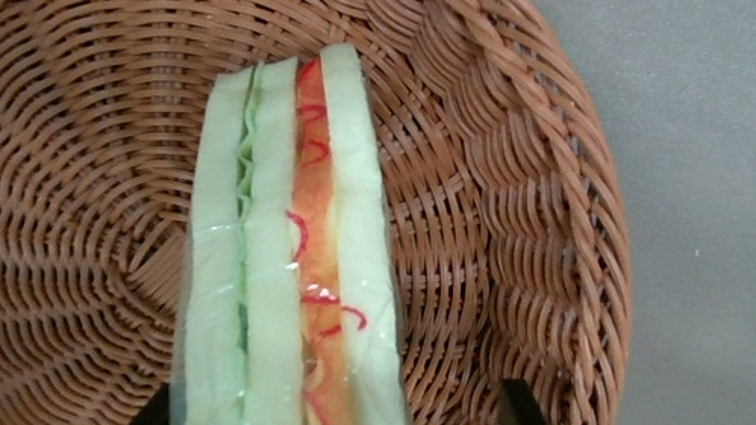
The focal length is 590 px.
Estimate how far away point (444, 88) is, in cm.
18.8
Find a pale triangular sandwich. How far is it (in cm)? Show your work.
Pixel: (296, 291)
Edge pixels: (187, 280), (393, 280)
Size in pixels = 393 - 187 = 206 px
True size ≈ 4.8 cm
Distance = focal length * true size / size in pixels = 590 * 4.8 / 206 = 13.7 cm
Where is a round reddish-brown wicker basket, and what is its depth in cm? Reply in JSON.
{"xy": [515, 139], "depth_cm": 17.5}
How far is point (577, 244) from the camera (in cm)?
16.5
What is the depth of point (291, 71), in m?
0.168
